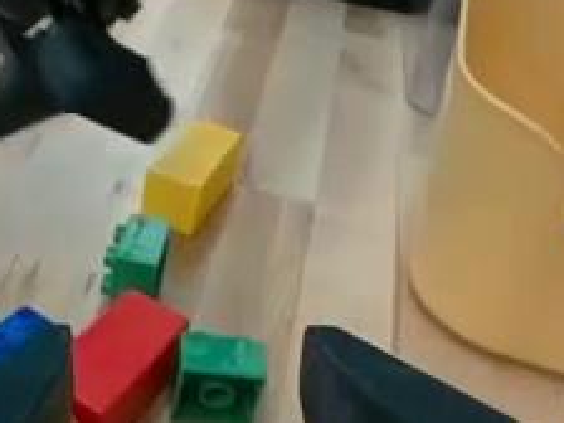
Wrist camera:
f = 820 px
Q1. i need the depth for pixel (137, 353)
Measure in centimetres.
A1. 30.0cm

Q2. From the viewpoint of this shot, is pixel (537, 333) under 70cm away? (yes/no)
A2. yes

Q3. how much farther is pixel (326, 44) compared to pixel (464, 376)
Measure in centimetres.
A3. 25.4cm

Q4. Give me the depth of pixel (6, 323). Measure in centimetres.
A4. 30.5cm

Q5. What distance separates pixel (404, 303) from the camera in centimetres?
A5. 40.7cm

